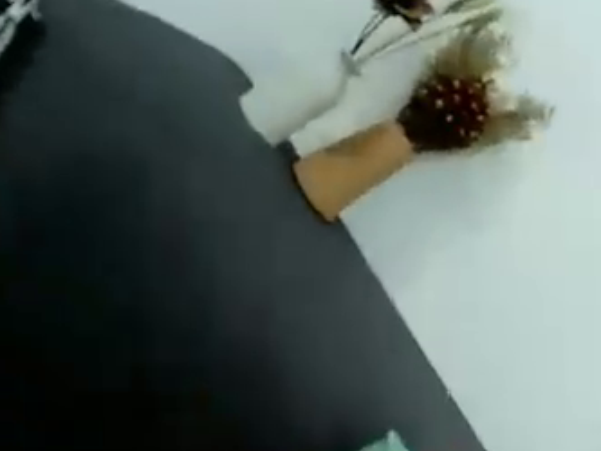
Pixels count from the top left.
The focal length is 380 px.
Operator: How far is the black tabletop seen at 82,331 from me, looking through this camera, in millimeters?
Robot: Looks like 96 millimeters.
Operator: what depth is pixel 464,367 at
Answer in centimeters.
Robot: Roughly 65.5 centimeters.
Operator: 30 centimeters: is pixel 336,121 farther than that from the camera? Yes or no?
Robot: Yes.
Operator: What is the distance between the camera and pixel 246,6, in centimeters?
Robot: Its depth is about 56.1 centimeters.
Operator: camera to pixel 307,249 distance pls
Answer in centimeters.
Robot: Its depth is about 35.4 centimeters.
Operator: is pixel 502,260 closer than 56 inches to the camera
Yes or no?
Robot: Yes.
